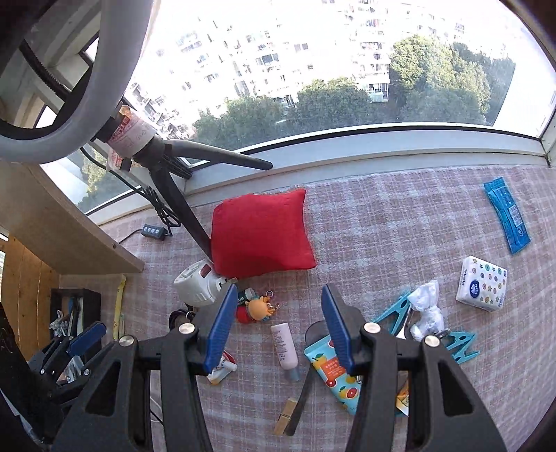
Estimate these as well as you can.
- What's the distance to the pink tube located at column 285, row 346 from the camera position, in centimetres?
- 21.7 cm.
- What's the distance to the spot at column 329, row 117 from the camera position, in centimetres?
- 26.3 cm.
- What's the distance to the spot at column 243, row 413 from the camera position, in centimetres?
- 19.4 cm.
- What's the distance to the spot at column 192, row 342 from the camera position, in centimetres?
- 6.8 cm.
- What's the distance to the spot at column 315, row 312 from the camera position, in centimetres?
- 22.7 cm.
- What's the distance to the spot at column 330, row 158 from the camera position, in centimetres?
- 28.4 cm.
